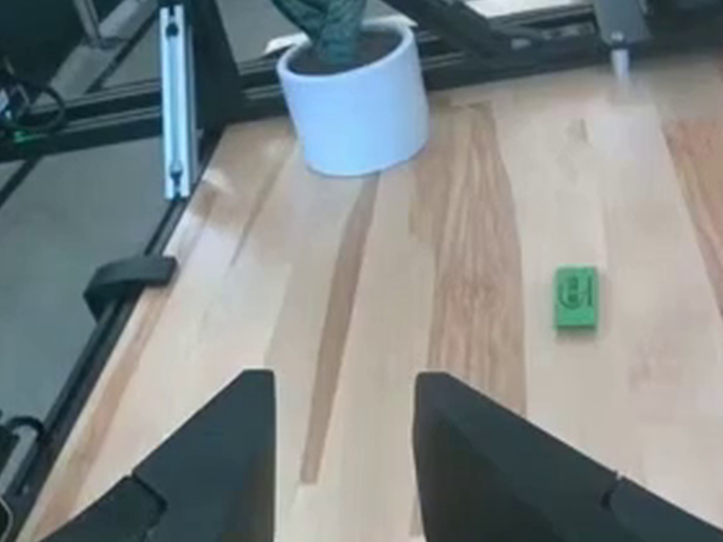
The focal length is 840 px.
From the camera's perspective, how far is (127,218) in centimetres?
238.7

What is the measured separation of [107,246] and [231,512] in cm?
232.6

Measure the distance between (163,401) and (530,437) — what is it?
1.220 feet

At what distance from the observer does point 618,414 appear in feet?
1.209

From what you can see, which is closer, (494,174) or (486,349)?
(486,349)

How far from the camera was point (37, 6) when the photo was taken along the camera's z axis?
10.752 ft

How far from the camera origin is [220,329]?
0.475 metres

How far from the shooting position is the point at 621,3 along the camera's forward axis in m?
0.645

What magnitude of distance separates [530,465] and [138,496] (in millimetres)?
36

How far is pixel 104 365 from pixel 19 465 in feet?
0.271

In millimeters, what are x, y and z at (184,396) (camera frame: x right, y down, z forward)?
(-94, 66, 436)

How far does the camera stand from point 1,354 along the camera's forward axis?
1.957 metres

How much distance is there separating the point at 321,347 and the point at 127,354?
0.383 ft

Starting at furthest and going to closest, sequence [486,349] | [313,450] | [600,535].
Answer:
1. [486,349]
2. [313,450]
3. [600,535]

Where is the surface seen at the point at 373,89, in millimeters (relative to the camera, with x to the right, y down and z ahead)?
(6, -118, 550)

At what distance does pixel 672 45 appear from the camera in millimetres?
610

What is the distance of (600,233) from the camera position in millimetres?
473

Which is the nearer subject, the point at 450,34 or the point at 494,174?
the point at 494,174

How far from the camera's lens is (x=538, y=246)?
0.476 metres

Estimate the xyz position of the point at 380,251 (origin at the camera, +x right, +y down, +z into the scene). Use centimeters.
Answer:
(1.0, -1.2, 50.3)

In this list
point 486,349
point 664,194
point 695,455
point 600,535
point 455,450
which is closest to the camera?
point 600,535

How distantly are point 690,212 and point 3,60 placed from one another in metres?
0.593

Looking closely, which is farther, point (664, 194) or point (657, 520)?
point (664, 194)
